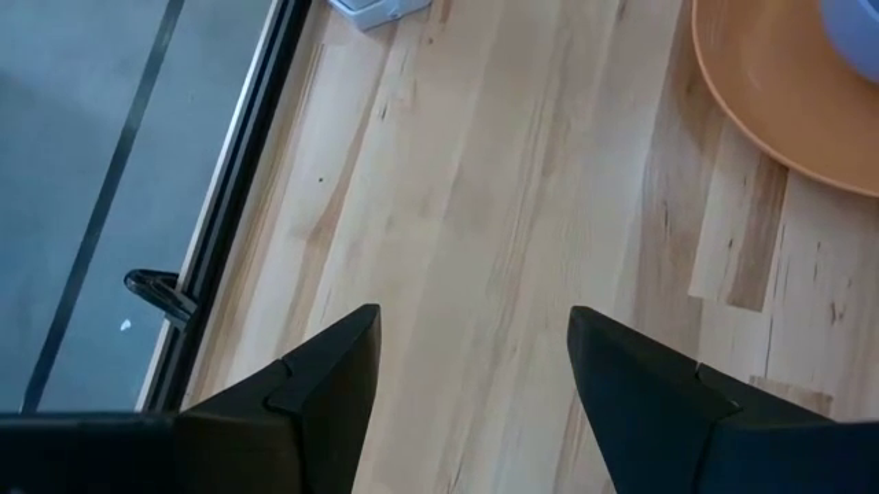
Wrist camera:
horizontal and vertical end effector correction for the small lilac bowl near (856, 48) (inches): right by 9.2, up by 3.1
depth to the small lilac bowl (inches): 10.3
